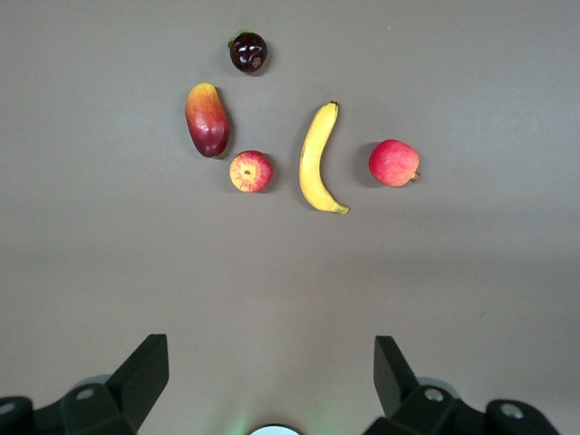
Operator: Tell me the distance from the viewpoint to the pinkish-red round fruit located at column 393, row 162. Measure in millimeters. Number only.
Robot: 550
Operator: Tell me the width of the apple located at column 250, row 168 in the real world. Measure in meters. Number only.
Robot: 0.071
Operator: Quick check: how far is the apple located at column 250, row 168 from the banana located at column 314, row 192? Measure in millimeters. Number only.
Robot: 116
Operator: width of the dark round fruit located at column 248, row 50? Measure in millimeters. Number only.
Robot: 58
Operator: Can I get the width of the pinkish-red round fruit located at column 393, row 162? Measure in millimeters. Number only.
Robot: 76
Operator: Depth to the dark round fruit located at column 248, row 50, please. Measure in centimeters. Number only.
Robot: 55.4
